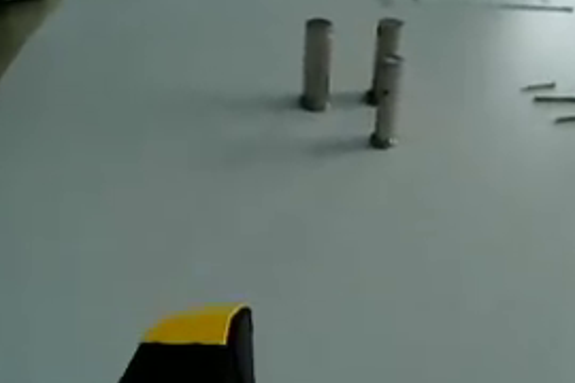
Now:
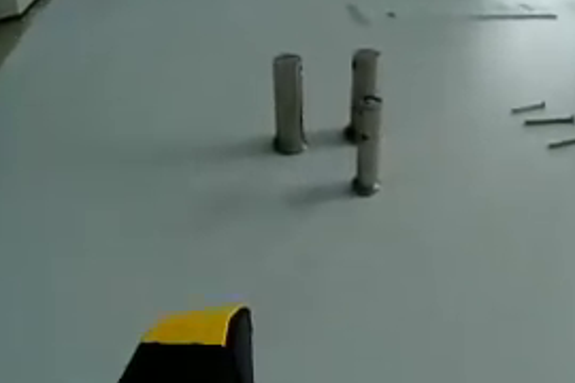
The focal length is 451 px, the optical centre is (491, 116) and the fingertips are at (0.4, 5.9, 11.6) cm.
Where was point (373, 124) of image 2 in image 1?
[394, 80]
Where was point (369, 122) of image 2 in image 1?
[390, 77]
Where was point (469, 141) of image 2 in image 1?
[484, 119]
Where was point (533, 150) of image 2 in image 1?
[543, 125]
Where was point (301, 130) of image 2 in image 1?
[326, 90]
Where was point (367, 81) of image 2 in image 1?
[390, 46]
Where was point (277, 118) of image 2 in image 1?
[305, 77]
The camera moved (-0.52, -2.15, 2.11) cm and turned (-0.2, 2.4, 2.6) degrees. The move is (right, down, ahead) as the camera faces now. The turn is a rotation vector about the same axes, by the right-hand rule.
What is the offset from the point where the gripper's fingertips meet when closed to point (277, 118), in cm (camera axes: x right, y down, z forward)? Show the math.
Same point in image 1: (305, 77)
Lens distortion: too large to triangulate
Depth ≈ 27.1 cm
Right of the camera ≈ -14.0 cm
Down from the camera ≈ 0.1 cm
Offset = (right, down, depth) - fingertips = (-14.0, 0.1, 27.1) - (0.4, 5.9, 11.6) = (-14.4, -5.8, 15.5) cm
Would the fingertips close on that exact spot? no
